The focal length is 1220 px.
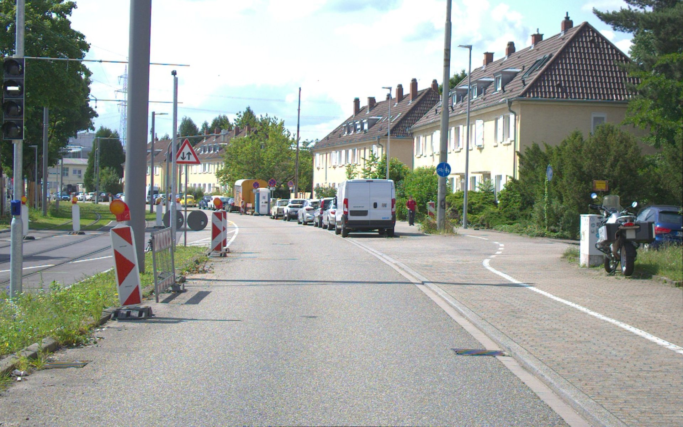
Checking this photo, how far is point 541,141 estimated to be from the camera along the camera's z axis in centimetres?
5756

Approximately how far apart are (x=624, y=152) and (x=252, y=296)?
29998 millimetres

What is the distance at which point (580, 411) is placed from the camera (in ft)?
29.0

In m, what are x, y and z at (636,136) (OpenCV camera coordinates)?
(11.50, -2.79, 47.21)

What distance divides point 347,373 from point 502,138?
175ft

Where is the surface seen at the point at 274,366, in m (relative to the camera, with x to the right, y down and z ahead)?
(-0.58, 1.40, 10.88)

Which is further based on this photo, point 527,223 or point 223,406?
point 527,223

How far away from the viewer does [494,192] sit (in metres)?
61.7

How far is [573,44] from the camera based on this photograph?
197 feet

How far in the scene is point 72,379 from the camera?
34.3ft

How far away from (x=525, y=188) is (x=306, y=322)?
40.2 m

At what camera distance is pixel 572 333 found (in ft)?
44.5

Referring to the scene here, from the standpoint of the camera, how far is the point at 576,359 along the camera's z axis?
11.5 meters

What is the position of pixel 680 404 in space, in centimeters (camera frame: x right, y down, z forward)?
(251, 143, 897)

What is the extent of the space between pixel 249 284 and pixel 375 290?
2.89 metres

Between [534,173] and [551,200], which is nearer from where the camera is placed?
[551,200]

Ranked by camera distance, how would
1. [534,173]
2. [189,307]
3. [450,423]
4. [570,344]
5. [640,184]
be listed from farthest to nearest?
[534,173], [640,184], [189,307], [570,344], [450,423]

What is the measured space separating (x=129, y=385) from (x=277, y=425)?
2326 millimetres

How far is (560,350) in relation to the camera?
12.1m

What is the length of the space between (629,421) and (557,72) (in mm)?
51379

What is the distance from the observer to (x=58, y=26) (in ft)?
195

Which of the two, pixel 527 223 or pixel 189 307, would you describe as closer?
pixel 189 307

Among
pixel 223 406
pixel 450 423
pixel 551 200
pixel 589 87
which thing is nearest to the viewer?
pixel 450 423
